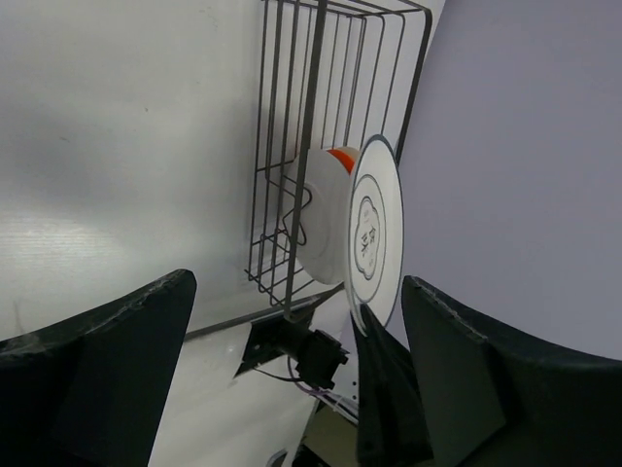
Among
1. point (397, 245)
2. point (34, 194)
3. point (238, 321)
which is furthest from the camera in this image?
point (238, 321)

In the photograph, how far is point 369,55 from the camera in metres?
0.626

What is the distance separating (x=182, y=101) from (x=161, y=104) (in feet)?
0.076

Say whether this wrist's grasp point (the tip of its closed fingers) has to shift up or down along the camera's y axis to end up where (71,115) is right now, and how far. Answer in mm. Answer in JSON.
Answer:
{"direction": "up", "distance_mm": 116}

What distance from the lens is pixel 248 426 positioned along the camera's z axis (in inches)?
31.18

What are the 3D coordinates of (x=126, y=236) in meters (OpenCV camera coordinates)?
(-0.190, 0.000, 0.393)

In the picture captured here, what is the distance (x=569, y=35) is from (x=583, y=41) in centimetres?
2.7

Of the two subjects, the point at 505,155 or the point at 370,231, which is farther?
the point at 505,155

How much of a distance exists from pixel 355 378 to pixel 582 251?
0.488 meters

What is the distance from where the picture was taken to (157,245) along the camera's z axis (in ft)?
1.410

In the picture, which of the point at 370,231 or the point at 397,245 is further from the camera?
the point at 397,245

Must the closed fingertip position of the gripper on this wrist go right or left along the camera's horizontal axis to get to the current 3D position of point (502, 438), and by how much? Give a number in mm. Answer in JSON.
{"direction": "right", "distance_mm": 42}

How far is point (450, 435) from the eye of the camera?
0.313 feet

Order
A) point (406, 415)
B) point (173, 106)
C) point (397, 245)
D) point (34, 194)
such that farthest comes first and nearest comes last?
1. point (397, 245)
2. point (173, 106)
3. point (34, 194)
4. point (406, 415)

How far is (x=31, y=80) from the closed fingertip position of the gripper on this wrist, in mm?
274

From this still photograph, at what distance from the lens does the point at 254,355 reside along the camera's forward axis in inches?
26.87

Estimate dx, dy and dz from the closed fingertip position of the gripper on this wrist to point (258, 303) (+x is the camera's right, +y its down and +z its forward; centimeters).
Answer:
(-8.3, 9.4, 49.1)

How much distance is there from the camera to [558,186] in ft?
2.362

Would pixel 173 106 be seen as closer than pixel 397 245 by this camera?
Yes

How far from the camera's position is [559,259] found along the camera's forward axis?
0.726m

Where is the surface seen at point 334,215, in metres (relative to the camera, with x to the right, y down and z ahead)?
(0.029, -0.027, 0.473)

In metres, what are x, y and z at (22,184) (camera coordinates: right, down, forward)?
(-0.229, -0.042, 0.300)

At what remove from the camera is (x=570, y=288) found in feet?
2.357

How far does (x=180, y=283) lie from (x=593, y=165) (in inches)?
31.53

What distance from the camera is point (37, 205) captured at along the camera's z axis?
314 millimetres

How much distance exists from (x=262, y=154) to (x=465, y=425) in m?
0.461

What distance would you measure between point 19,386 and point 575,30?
3.011ft
